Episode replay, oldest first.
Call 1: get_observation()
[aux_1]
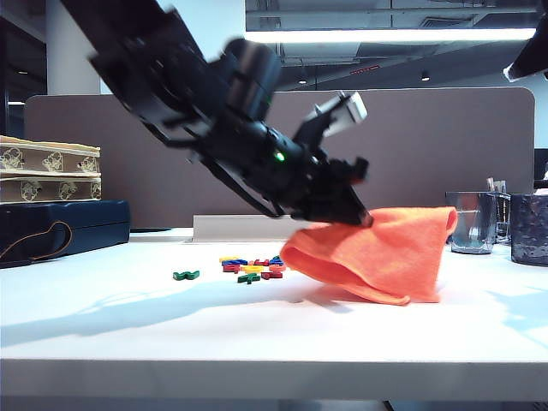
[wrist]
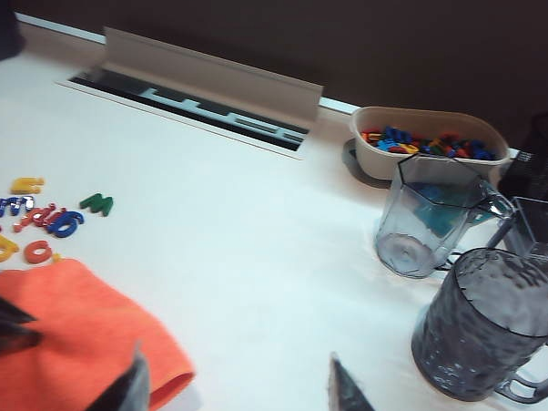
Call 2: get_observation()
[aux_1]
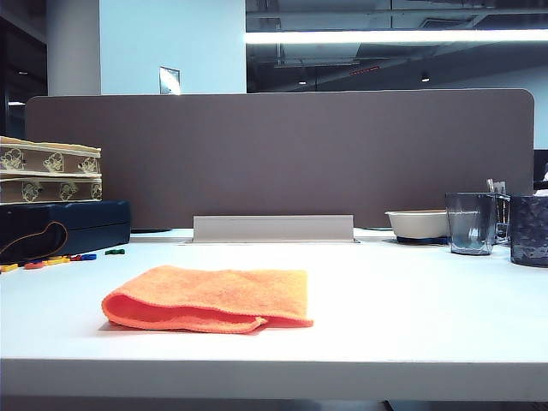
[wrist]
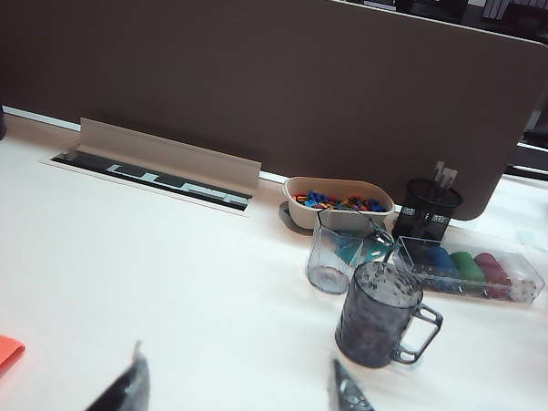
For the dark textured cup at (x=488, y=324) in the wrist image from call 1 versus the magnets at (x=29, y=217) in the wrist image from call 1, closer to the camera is the dark textured cup.
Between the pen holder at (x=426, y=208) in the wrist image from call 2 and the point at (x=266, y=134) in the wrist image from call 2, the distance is 32 centimeters.
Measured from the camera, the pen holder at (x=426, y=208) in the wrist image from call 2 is 68 centimeters away.
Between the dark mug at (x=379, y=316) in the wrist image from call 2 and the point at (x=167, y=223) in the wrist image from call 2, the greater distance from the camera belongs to the point at (x=167, y=223) in the wrist image from call 2.
